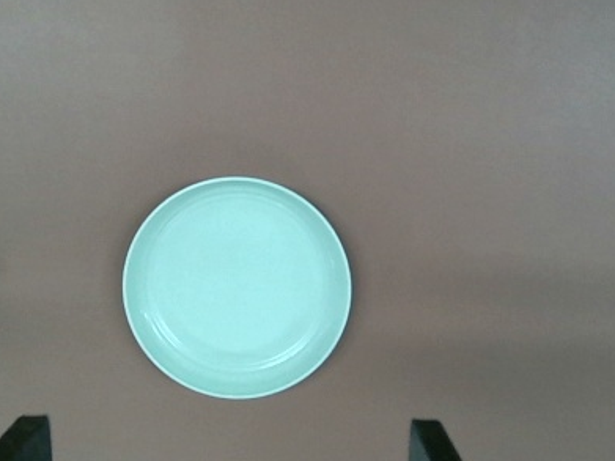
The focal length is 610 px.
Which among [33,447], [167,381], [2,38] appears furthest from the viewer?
[167,381]

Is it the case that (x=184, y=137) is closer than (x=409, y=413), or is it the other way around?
(x=184, y=137)

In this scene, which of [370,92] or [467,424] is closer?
[370,92]

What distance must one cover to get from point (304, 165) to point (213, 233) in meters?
0.101

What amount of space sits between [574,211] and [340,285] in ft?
0.720

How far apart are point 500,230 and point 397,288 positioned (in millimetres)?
106

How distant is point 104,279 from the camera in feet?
1.799

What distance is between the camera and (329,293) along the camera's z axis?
54.6cm

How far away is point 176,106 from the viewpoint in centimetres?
52.3

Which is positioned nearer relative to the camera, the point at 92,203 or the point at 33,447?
the point at 33,447

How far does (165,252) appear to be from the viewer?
53.9 cm

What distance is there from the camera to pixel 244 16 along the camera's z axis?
0.512m

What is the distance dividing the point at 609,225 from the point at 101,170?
45.6 centimetres

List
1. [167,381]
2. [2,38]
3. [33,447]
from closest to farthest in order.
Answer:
1. [33,447]
2. [2,38]
3. [167,381]

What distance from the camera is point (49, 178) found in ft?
1.740

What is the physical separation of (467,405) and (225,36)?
1.317ft

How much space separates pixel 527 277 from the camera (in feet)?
1.843

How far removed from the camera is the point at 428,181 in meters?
0.543

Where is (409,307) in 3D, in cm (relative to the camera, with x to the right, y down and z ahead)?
(9.2, 7.0, 56.2)

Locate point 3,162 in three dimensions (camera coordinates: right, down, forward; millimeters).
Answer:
(-271, -60, 527)

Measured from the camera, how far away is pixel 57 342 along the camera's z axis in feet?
1.829

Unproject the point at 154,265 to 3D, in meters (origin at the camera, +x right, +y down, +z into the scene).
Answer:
(-0.137, 0.031, 0.539)

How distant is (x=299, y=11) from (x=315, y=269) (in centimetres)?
22.4
